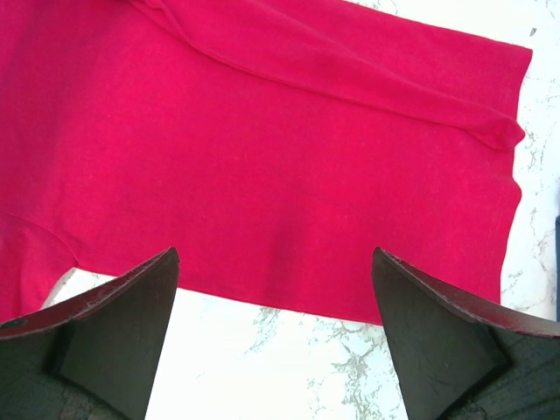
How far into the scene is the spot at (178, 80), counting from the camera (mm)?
The depth is 340mm.

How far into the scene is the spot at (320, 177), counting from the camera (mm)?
The depth is 340mm.

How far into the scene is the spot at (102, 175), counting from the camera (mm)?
The depth is 317mm.

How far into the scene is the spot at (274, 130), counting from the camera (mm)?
The depth is 343mm.

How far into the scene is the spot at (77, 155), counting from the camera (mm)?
The depth is 317mm.

